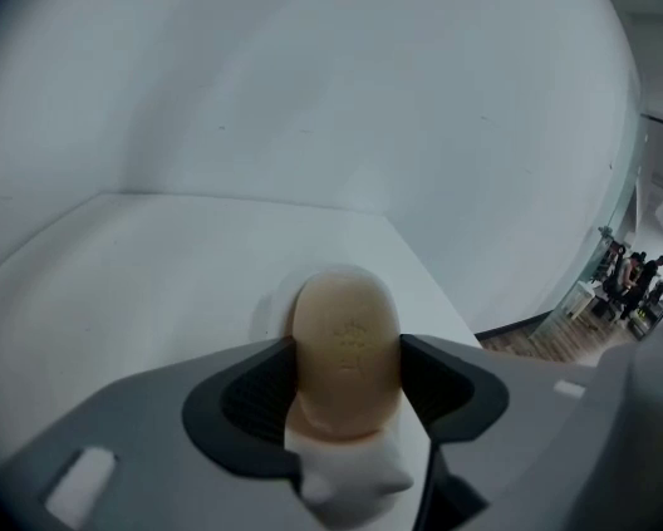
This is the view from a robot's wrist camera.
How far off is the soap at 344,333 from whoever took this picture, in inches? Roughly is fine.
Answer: 3 in.
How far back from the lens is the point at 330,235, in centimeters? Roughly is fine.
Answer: 37 cm.
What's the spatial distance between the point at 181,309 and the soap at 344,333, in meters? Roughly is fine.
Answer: 0.22 m.
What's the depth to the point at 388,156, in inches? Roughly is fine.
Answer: 15 in.
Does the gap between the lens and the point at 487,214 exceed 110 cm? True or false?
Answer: False.
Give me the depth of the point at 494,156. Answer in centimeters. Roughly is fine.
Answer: 37 cm.
